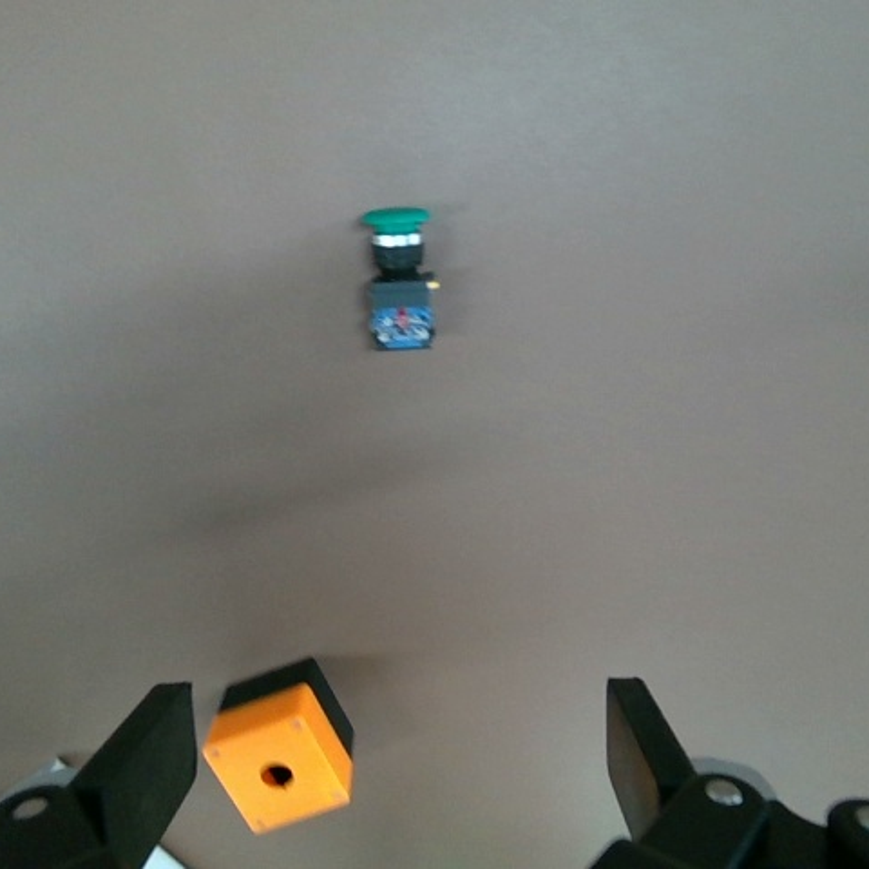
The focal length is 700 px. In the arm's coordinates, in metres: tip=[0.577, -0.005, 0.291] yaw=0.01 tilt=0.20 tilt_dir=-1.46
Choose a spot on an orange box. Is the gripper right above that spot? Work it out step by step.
Orange box: at (276, 750)
Spot straight below the gripper: (415, 386)
Gap right in the image ≈ -0.095 m
Gap up in the image ≈ -0.228 m
Image right, in the arm's axes = (cos(yaw), sin(yaw)) = (cos(0.01), sin(0.01)) = (1.000, 0.010)
Image up, in the arm's axes = (-sin(yaw), cos(yaw)) = (-0.010, 1.000)
Move = gap right · image right + gap up · image up = -0.095 · (1.000, 0.010) + (-0.228) · (-0.010, 1.000) = (-0.093, -0.229) m
New position = tip + move = (0.577, -0.005) + (-0.093, -0.229) = (0.484, -0.234) m
Distance to move = √((-0.093)² + (-0.229)²) = 0.247 m
Lined up (within 0.02 m)? 0.247 ≥ 0.02, so no
